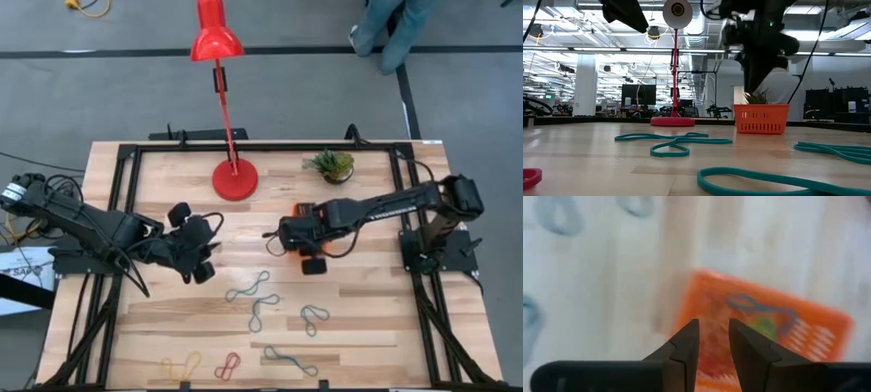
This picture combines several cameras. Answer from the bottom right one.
| the bin located at 819,324 lateral offset | right by 4.5 inches |
